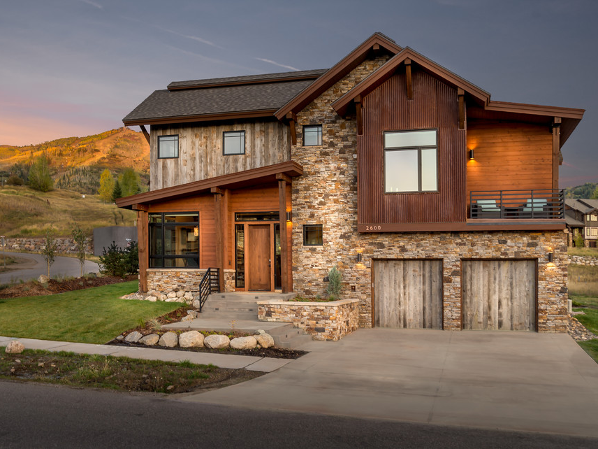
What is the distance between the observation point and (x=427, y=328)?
15.4 metres

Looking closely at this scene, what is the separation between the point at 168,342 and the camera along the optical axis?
470 inches

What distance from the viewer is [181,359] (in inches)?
412

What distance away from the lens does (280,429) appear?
6333 millimetres

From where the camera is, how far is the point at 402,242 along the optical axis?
50.8 ft

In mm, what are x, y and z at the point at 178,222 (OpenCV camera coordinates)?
(-4260, -88, 17709)

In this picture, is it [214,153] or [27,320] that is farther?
[214,153]

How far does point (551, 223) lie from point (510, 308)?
275 centimetres

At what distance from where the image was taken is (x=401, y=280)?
51.4 ft

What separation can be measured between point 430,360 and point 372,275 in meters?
5.21

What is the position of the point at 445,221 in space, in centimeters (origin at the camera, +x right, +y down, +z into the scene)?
(437, -9, 1493)

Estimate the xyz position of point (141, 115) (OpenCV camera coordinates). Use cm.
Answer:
(-588, -406, 1871)

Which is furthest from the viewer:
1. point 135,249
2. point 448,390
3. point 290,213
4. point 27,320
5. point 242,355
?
point 135,249

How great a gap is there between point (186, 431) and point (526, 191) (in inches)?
491

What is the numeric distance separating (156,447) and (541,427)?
4836mm

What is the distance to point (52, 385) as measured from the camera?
8428 millimetres

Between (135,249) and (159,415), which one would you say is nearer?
(159,415)

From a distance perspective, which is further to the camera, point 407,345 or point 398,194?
point 398,194

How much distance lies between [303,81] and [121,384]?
569 inches

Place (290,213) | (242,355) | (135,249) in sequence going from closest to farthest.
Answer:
(242,355) → (290,213) → (135,249)

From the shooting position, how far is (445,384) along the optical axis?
881 centimetres

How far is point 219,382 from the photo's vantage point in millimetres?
8815

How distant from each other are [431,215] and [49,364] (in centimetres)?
1071
